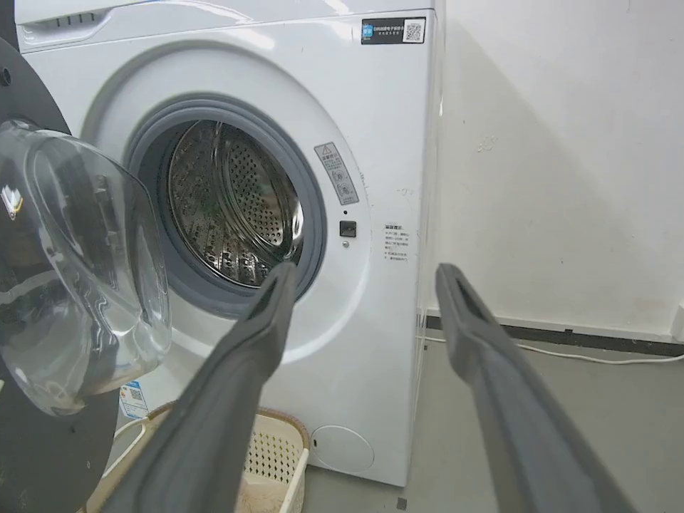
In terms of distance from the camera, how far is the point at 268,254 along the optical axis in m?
0.913

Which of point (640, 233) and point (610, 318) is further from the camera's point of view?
point (610, 318)

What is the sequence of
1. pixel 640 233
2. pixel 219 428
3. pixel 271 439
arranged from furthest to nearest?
1. pixel 640 233
2. pixel 271 439
3. pixel 219 428

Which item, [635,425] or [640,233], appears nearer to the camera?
[635,425]

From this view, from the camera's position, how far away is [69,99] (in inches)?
20.42

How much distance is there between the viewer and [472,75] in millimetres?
808

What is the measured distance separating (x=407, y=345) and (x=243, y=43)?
0.438 metres

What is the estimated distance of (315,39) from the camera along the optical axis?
0.385 m

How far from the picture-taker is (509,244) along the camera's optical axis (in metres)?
0.921

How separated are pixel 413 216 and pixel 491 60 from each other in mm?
603

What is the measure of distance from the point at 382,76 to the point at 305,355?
0.405 metres

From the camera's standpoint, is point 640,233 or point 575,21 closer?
point 575,21

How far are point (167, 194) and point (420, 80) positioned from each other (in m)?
0.475

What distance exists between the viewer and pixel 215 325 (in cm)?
60.8

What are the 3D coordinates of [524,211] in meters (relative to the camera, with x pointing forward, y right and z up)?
(0.880, 0.470, 0.117)

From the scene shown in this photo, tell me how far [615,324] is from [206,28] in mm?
1133

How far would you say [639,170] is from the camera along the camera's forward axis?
2.530 ft

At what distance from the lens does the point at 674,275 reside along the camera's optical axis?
0.827 m

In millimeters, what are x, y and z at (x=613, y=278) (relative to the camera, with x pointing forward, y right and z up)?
(873, 711, -59)

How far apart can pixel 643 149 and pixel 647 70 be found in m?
0.170

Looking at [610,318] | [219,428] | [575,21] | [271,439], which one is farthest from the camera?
[610,318]

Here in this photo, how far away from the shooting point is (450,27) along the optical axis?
78.0 cm

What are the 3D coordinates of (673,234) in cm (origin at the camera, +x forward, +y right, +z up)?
(79.6, 80.9, 5.3)
